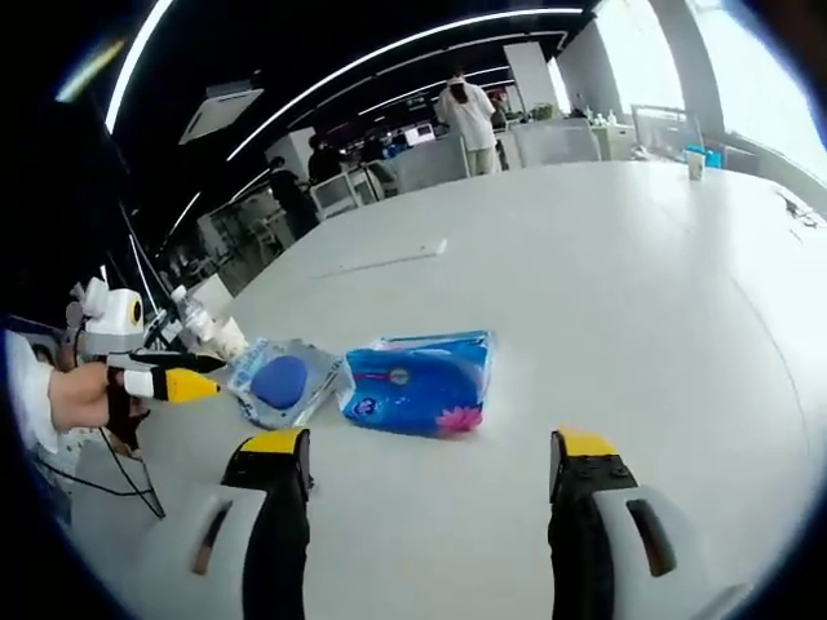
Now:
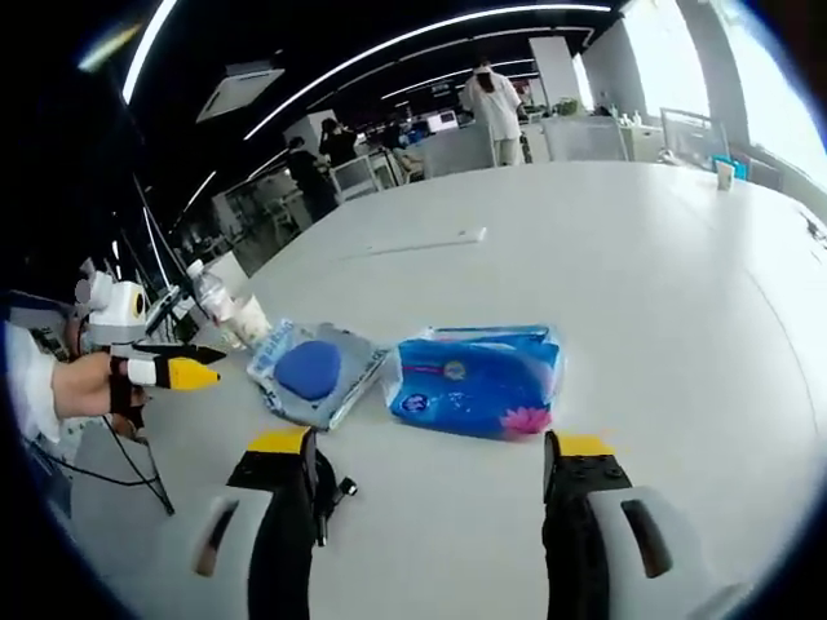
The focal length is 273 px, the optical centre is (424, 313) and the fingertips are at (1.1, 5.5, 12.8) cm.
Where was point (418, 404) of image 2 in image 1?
[367, 408]
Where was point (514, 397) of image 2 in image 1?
[450, 398]
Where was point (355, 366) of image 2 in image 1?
[318, 377]
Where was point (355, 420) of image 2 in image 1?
[315, 424]
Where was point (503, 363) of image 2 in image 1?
[441, 368]
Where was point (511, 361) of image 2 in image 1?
[448, 365]
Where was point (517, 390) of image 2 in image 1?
[453, 392]
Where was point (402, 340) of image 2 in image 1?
[351, 350]
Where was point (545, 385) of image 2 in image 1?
[478, 386]
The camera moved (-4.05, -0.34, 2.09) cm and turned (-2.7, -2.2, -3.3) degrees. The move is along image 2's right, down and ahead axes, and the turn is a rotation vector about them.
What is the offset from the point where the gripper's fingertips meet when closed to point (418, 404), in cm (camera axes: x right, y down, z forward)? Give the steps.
Same point in image 1: (367, 408)
Lens distortion: too large to triangulate
Depth ≈ 21.2 cm
Right of the camera ≈ -0.5 cm
Down from the camera ≈ 7.4 cm
Offset = (right, down, depth) − fingertips = (-0.5, 7.4, 21.2) − (1.1, 5.5, 12.8) = (-1.6, 1.9, 8.4) cm
Between the fingers? no
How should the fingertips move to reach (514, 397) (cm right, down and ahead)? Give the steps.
Same point in image 1: (450, 398)
Lens distortion: too large to triangulate
Depth ≈ 18.6 cm
Right of the camera ≈ 6.6 cm
Down from the camera ≈ 6.1 cm
Offset = (right, down, depth) − fingertips = (6.6, 6.1, 18.6) − (1.1, 5.5, 12.8) = (5.5, 0.6, 5.8) cm
Between the fingers? no
